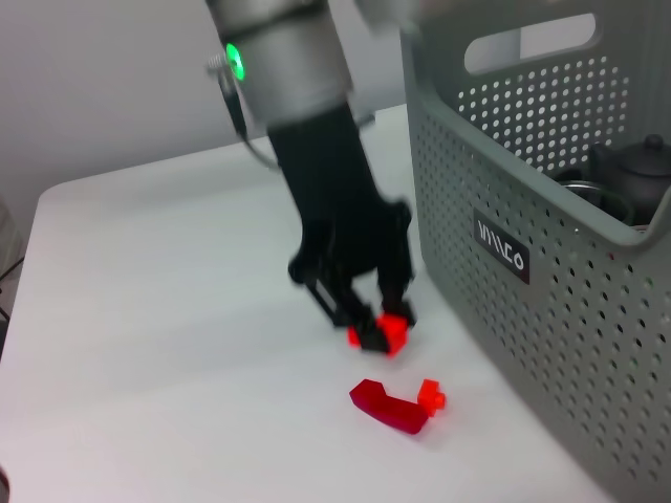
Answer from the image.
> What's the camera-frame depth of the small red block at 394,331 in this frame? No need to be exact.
Around 40 cm
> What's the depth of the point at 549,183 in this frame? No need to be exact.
Around 27 cm
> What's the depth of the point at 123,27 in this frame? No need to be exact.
Around 70 cm
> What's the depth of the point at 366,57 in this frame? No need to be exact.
Around 78 cm
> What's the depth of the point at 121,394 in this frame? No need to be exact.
Around 43 cm
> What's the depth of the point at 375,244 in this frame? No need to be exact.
Around 37 cm
